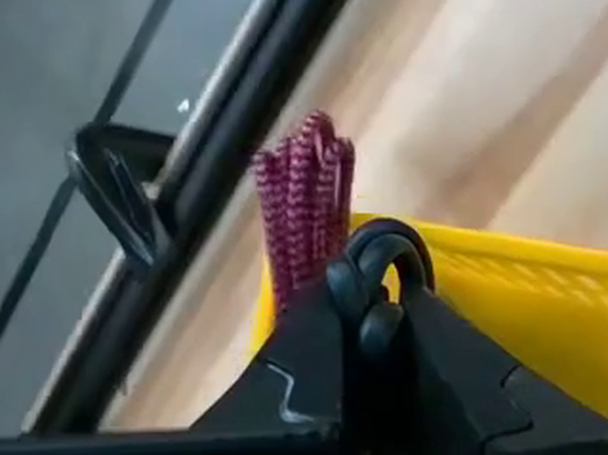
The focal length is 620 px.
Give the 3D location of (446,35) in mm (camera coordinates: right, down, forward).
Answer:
(48, -65, 203)

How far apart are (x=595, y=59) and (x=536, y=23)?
0.88 inches

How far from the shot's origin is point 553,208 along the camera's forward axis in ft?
0.583

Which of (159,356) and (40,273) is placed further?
(40,273)

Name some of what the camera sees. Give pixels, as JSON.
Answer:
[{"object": "black cable coil", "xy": [378, 265]}, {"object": "maroon stick", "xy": [304, 210]}]

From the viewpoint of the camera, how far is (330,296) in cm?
9.5

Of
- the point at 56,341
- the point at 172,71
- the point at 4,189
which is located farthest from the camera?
the point at 4,189

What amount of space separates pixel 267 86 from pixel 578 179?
120 mm

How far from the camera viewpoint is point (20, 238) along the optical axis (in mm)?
2050

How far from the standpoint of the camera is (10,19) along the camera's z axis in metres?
2.228

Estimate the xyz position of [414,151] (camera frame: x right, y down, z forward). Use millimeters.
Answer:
(38, -26, 208)

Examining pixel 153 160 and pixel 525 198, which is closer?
pixel 525 198

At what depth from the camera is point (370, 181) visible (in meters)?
0.217

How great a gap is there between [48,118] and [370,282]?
6.933ft

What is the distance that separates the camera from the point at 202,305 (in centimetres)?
26.2

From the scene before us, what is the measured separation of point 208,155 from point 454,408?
19.8cm

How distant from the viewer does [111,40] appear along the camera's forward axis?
5.988ft

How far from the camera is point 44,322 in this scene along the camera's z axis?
6.296 feet
